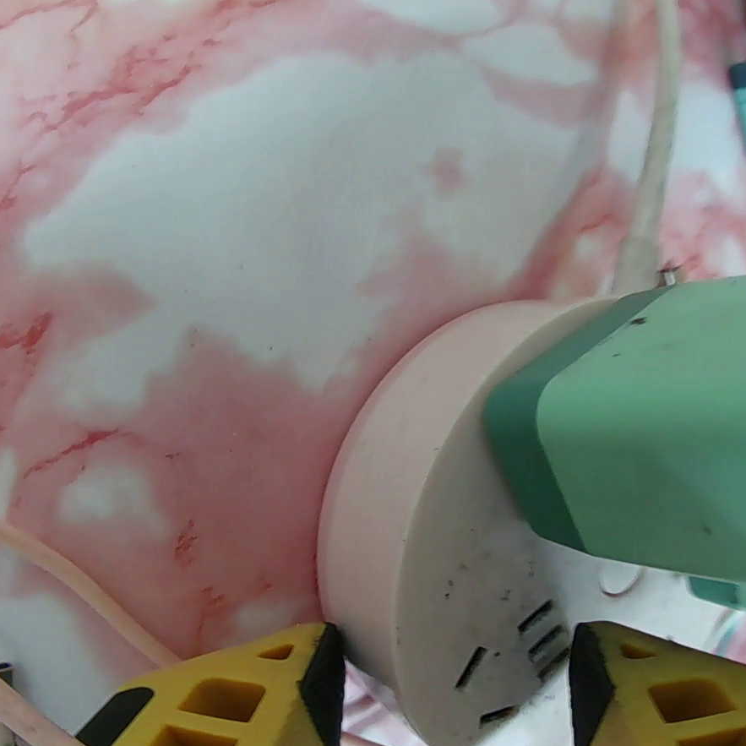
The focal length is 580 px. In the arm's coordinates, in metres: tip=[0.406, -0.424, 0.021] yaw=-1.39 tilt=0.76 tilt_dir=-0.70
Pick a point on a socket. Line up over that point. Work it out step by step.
Socket: pixel (453, 606)
Where the gripper would land: (423, 629)
Offset right in the picture ≈ -0.005 m, after correcting for the viewing angle (in raw pixels, the point is right of the landing spot)
Offset up in the picture ≈ 0.011 m
Picture right, in the arm's axes = (cos(yaw), sin(yaw)) = (cos(-1.39), sin(-1.39)) = (0.180, -0.984)
Picture up, in the arm's axes = (-sin(yaw), cos(yaw)) = (0.984, 0.180)
Move = offset right · picture right + offset up · picture up = -0.005 · (0.180, -0.984) + 0.011 · (0.984, 0.180) = (0.010, 0.007) m
New position = tip + move = (0.406, -0.424) + (0.010, 0.007) = (0.416, -0.417) m
Length of the move = √(0.010² + 0.007²) = 0.012 m
Already lined up (within 0.02 m)? 0.012 < 0.02, so yes
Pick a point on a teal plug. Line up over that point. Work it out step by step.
Teal plug: pixel (700, 432)
Where the gripper would land: (423, 629)
Offset right in the picture ≈ -0.004 m
Offset up in the picture ≈ 0.040 m
Picture right, in the arm's axes = (cos(yaw), sin(yaw)) = (cos(-1.39), sin(-1.39)) = (0.180, -0.984)
Picture up, in the arm's axes = (-sin(yaw), cos(yaw)) = (0.984, 0.180)
Move = offset right · picture right + offset up · picture up = -0.004 · (0.180, -0.984) + 0.040 · (0.984, 0.180) = (0.039, 0.011) m
New position = tip + move = (0.406, -0.424) + (0.039, 0.011) = (0.445, -0.413) m
Length of the move = √(0.039² + 0.011²) = 0.041 m
Already lined up (within 0.02 m)? 0.041 ≥ 0.02, so no
